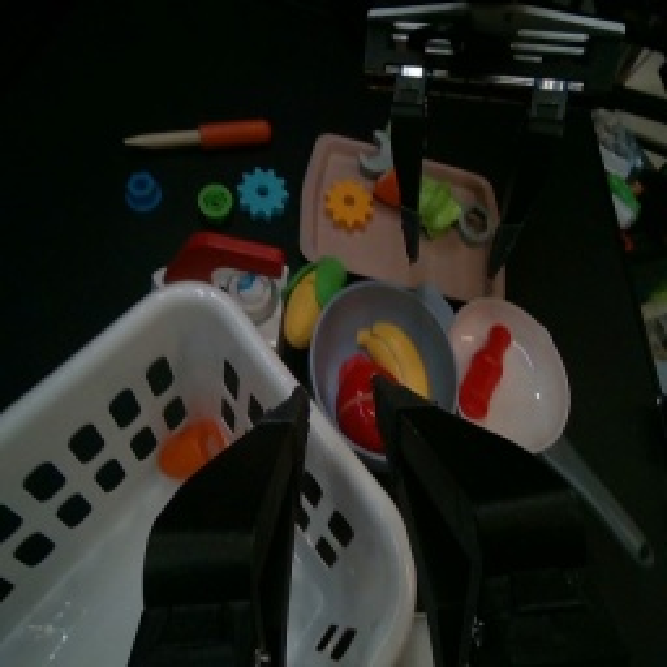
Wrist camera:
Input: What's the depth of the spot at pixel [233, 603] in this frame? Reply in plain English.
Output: I'd say 6.9 centimetres.
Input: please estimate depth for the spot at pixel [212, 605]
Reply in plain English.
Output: Maybe 6.9 centimetres.
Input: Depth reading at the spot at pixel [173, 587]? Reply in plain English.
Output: It's roughly 6.9 centimetres from the lens.
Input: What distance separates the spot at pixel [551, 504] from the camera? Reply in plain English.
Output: Maybe 7.2 centimetres.
